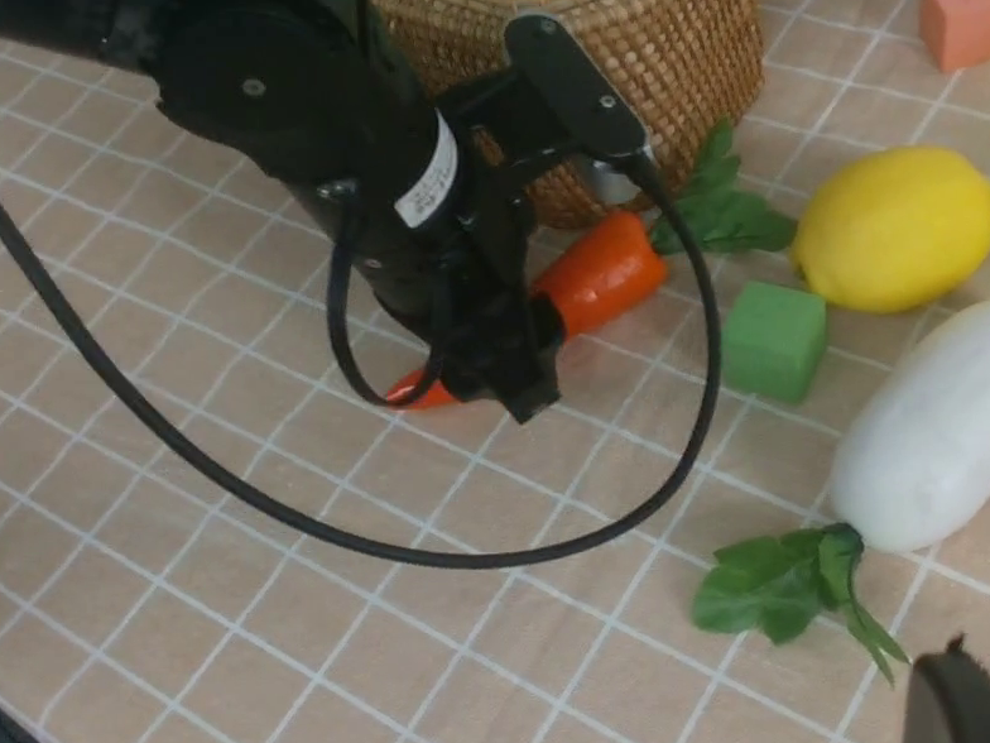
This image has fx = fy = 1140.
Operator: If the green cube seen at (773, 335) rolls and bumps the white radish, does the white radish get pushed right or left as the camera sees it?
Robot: Right
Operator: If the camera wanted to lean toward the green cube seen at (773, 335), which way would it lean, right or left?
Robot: Right
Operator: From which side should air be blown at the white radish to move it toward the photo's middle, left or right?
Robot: Right
